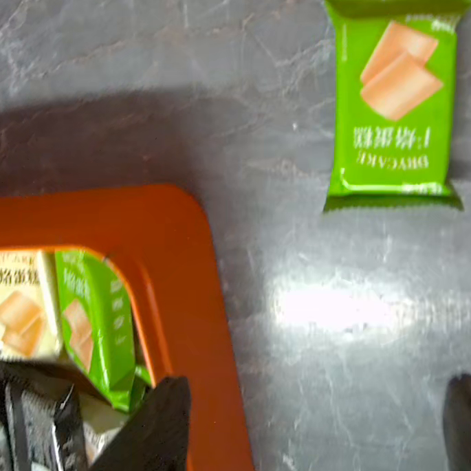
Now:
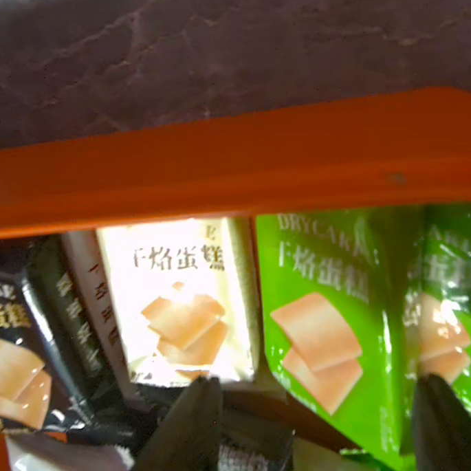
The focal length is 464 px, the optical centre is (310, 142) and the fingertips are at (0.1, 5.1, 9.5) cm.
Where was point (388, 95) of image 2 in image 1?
[130, 188]
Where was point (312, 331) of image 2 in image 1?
[77, 322]
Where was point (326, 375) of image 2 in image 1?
[83, 347]
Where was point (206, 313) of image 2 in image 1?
[32, 312]
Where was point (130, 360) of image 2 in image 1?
out of view
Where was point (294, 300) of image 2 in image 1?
[69, 303]
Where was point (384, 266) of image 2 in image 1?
[97, 285]
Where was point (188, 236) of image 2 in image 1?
[20, 263]
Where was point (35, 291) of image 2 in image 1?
out of view
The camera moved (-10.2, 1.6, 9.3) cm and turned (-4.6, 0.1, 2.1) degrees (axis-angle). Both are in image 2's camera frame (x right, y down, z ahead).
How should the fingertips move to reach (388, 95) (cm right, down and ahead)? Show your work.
Match in image 1: (130, 188)
Lens distortion: small
Corrected for the turn = (130, 188) rotated by (4.6, -0.1, -2.1) degrees = (131, 157)
Disparity in x = 131 - 388 = -257 px
Pixels from centre = 131 - 310 = -179 px
Depth = (focal length * move right - pixels from centre * move ahead) / disparity = (464 * (-10.2) - (-179) * 9.3) / (-257) = (-4732.8 - (-1664.7)) / (-257) = -3068.1 / (-257) = 11.9 cm
Right of the camera = (x - centre x) * depth / focal length = (388 - 310) * 11.9 / 464 = 2.0 cm
Down from the camera = (y - centre y) * depth / focal length = (95 - 142) * 11.9 / 464 = -1.2 cm
From the fingertips = (right, down, depth) - fingertips = (2.0, -1.2, 11.9) - (0.1, 5.1, 9.5) = (1.9, -6.3, 2.4) cm
Would closing now pinch that exact spot? no
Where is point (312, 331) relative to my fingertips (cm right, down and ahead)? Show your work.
Match in image 1: (77, 322)
Lens distortion: small
Corrected for the turn = (77, 322) rotated by (4.6, -0.1, -2.1) degrees = (88, 289)
Disparity in x = 88 - 312 = -224 px
Pixels from centre = 88 - 310 = -222 px
Depth = (focal length * move right - pixels from centre * move ahead) / disparity = (464 * (-10.2) - (-222) * 9.3) / (-224) = (-4732.8 - (-2064.6)) / (-224) = -2668.2 / (-224) = 11.9 cm
Right of the camera ~ 0.1 cm
Down from the camera ~ 4.5 cm
From the fingertips = (right, down, depth) - fingertips = (0.1, 4.5, 11.9) - (0.1, 5.1, 9.5) = (0.0, -0.6, 2.4) cm
Would closing now pinch that exact spot? no
